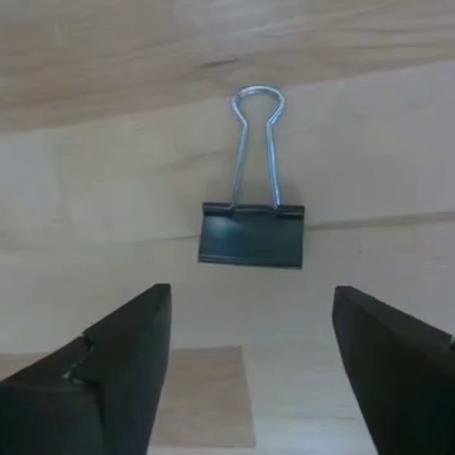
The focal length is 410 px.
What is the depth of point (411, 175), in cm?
12.3
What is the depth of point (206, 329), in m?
0.151
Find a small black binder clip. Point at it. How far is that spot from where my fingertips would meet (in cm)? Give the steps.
Where the fingertips would meet: at (255, 299), depth: about 10.9 cm
Small black binder clip: at (250, 234), depth: about 13.2 cm
Ahead = object depth - fingertip depth = 13.2 - 10.9 = 2.3 cm
Right of the fingertips: about 0.1 cm
Down from the fingertips: about -1.7 cm
Distance = sqrt(ahead^2 + right^2 + down^2) = sqrt(2.3^2 + 0.1^2 + (-1.7)^2) = 2.9 cm
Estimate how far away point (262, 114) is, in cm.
12.7
